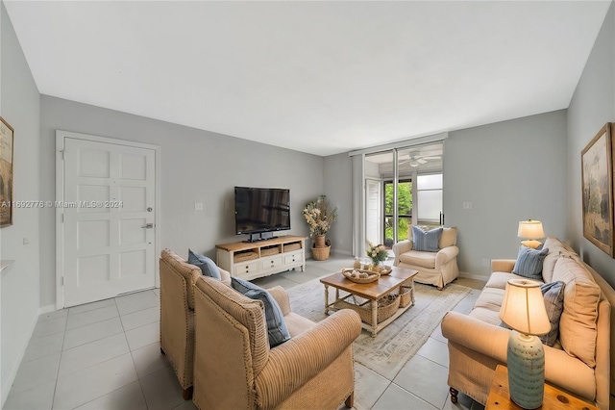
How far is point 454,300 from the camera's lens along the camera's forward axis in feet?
9.89

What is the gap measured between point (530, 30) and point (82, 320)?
4.77 m

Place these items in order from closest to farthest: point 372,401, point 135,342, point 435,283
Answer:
point 372,401 → point 135,342 → point 435,283

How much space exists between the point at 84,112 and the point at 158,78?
4.58 feet

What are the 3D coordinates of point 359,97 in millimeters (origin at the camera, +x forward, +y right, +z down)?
(2734, 600, -1228)

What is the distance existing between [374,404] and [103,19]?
3.08 metres

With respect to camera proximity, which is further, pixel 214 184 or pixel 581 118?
pixel 214 184

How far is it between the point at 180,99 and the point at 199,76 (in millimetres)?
667

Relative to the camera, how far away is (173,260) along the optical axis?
5.81 feet

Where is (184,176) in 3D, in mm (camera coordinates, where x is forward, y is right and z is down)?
(3678, -1904, -437)

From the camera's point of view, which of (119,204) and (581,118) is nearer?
(581,118)

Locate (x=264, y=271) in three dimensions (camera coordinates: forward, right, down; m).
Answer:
(3.91, -0.70, 1.10)

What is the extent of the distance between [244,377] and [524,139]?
4464 millimetres

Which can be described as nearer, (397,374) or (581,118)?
(397,374)

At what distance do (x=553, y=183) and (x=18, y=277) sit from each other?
5.86 metres

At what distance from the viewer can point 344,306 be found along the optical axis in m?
2.66

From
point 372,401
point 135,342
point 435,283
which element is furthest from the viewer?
point 435,283

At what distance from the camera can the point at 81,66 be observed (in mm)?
2141

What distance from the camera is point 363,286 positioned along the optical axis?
2.47m

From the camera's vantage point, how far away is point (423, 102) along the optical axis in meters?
2.86

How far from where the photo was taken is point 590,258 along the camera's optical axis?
2059 mm

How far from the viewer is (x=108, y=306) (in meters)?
2.86

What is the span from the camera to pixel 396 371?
180 cm
